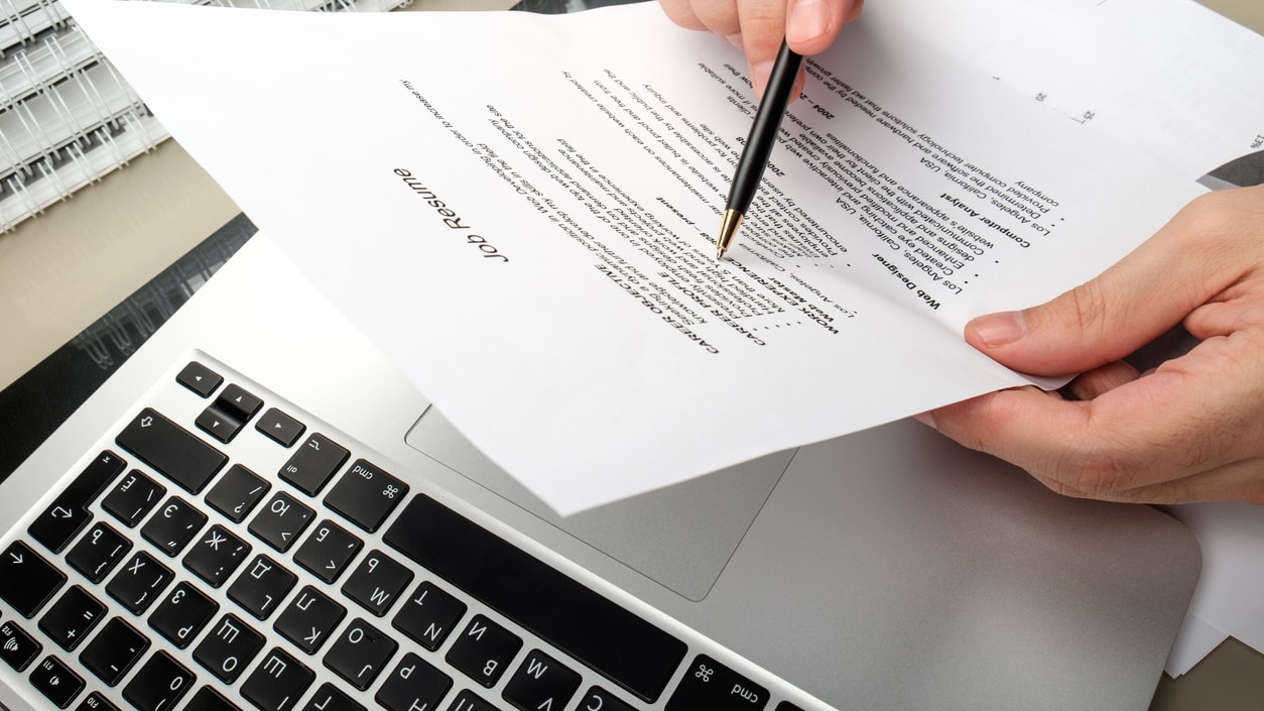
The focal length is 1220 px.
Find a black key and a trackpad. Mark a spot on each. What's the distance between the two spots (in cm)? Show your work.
Black key: at (538, 597), depth ≈ 34.4 cm
Trackpad: at (643, 521), depth ≈ 36.9 cm
Difference across the image ≈ 3.5 cm
Depth difference = 36.9 − 34.4 = 2.5 cm
Total distance = √(difference across the image² + depth difference²) = √(3.5² + 2.5²) = 4.3 cm
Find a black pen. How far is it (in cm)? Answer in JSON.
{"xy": [759, 144], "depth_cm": 35.6}
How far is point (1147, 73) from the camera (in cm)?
40.5
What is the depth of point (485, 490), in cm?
37.8
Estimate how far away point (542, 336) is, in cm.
28.2
